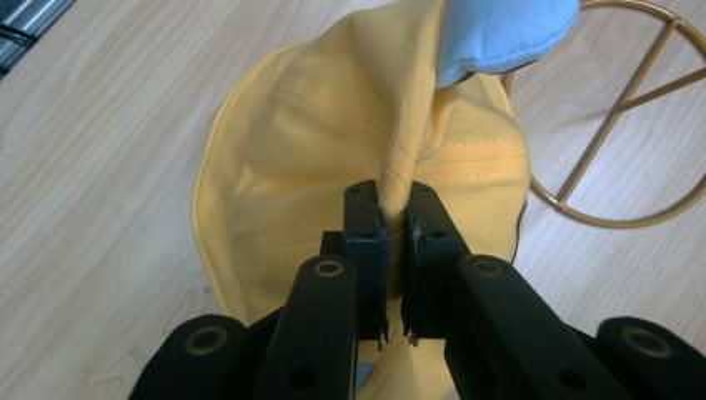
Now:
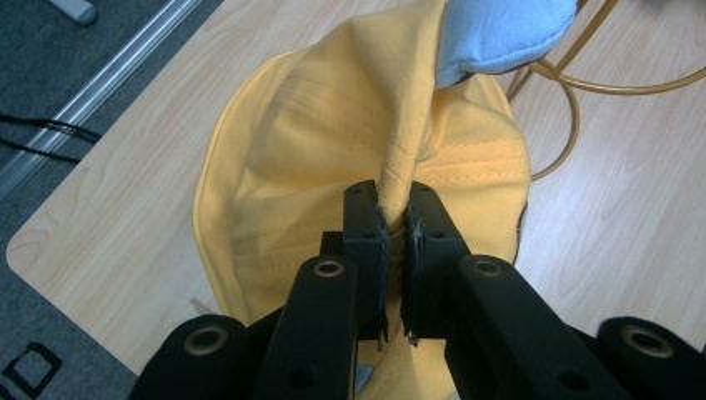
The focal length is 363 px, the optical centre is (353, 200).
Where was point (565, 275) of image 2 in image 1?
hidden
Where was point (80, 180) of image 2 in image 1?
out of view
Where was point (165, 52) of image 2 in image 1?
out of view
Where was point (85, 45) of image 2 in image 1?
out of view
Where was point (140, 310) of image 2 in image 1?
[56, 358]
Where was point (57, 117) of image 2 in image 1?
[7, 21]
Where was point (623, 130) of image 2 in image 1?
out of view
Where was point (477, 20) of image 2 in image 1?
moved
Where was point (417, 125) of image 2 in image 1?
moved
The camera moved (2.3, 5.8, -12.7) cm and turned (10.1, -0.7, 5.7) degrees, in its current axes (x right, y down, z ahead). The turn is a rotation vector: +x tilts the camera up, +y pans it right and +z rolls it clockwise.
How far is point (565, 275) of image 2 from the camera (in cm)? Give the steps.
Same point in image 1: hidden, so can't triangulate
Estimated depth ≈ 34.1 cm
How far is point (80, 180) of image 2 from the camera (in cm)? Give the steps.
Same point in image 1: out of view, so can't triangulate
Estimated depth ≈ 37.4 cm
